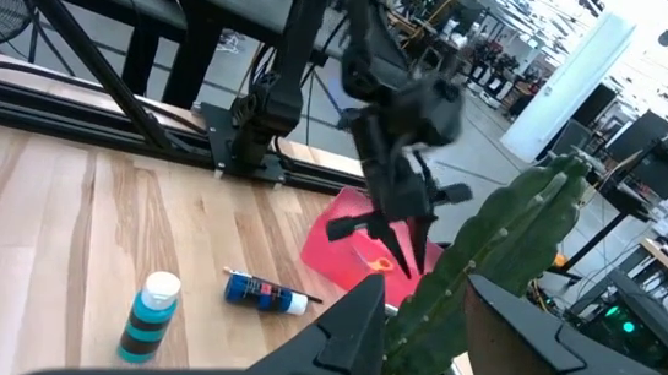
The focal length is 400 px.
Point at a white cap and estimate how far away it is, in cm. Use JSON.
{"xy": [162, 283], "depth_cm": 34.7}
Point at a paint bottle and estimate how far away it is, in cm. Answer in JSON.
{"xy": [155, 306], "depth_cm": 34.6}
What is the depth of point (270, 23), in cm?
103.1
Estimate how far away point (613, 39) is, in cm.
446.1
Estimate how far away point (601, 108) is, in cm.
477.4
